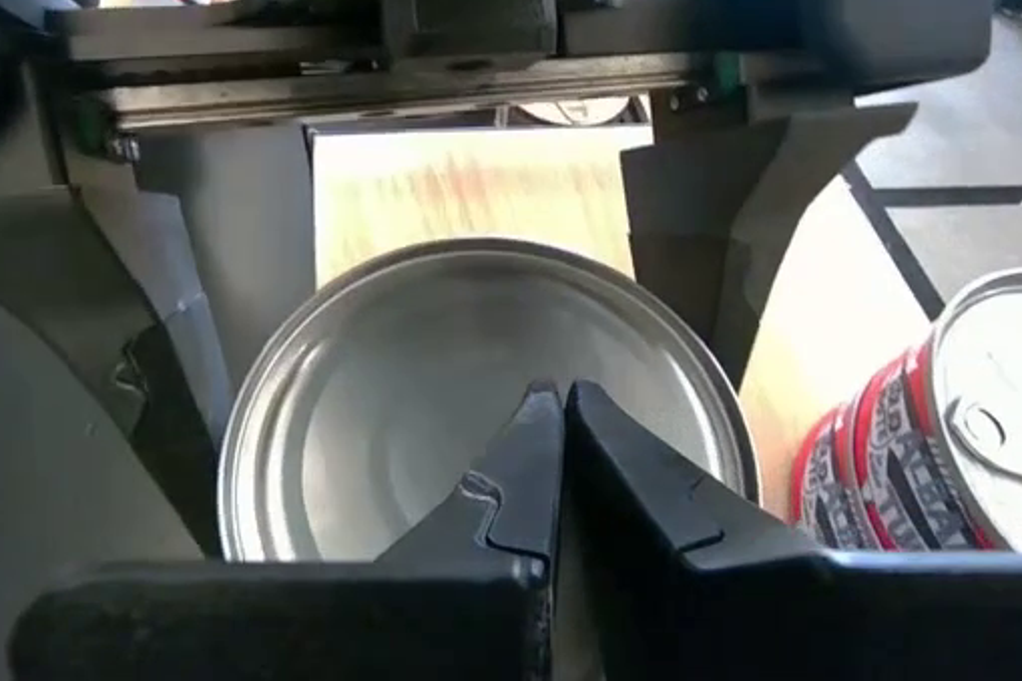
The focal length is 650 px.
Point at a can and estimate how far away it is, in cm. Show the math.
Location: (394, 368)
Edges: (230, 427), (710, 354)
Size in pixels = sqrt((710 - 230)^2 + (427 - 354)^2) = 486 px
Physical size ≈ 8.5 cm
Distance from the camera = focal length * physical size / size in pixels = 650 * 8.5 / 486 = 11.4 cm
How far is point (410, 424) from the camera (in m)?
0.115
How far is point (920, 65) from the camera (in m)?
0.096
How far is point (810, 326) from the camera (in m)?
0.310
